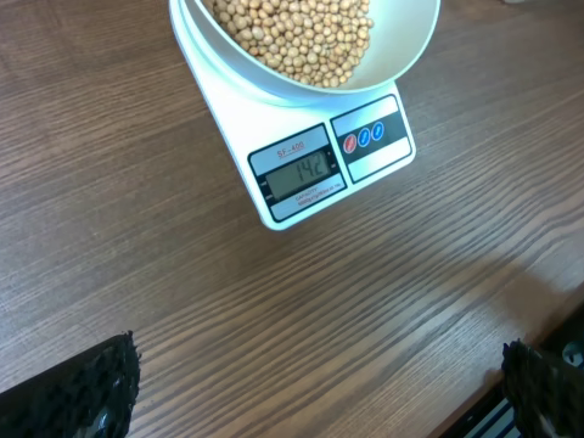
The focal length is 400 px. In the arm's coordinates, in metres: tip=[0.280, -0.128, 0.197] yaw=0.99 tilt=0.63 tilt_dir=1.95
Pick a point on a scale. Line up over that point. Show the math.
Scale: at (318, 147)
Where the gripper would land: (218, 277)
Gap right in the picture ≈ 0.069 m
Gap up in the picture ≈ 0.099 m
Picture right, in the arm's axes = (cos(yaw), sin(yaw)) = (cos(0.99), sin(0.99)) = (0.549, 0.836)
Picture up, in the arm's axes = (-sin(yaw), cos(yaw)) = (-0.836, 0.549)
Move = gap right * picture right + gap up * picture up = 0.069 * (0.549, 0.836) + 0.099 * (-0.836, 0.549) = (-0.045, 0.112) m
Goal = tip + move = (0.280, -0.128) + (-0.045, 0.112) = (0.235, -0.016) m
Distance to move = sqrt((-0.045)^2 + 0.112^2) = 0.121 m
Lined up to begin with (within 0.02 m)? 0.121 >= 0.02, so no
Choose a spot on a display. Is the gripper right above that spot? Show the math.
Display: at (307, 170)
Where the gripper would land: (218, 277)
Gap right in the picture ≈ 0.061 m
Gap up in the picture ≈ 0.081 m
Picture right, in the arm's axes = (cos(yaw), sin(yaw)) = (cos(0.99), sin(0.99)) = (0.549, 0.836)
Picture up, in the arm's axes = (-sin(yaw), cos(yaw)) = (-0.836, 0.549)
Move = gap right * picture right + gap up * picture up = 0.061 * (0.549, 0.836) + 0.081 * (-0.836, 0.549) = (-0.034, 0.095) m
Goal = tip + move = (0.280, -0.128) + (-0.034, 0.095) = (0.246, -0.033) m
Distance to move = sqrt((-0.034)^2 + 0.095^2) = 0.101 m
Lined up (within 0.02 m)? 0.101 >= 0.02, so no
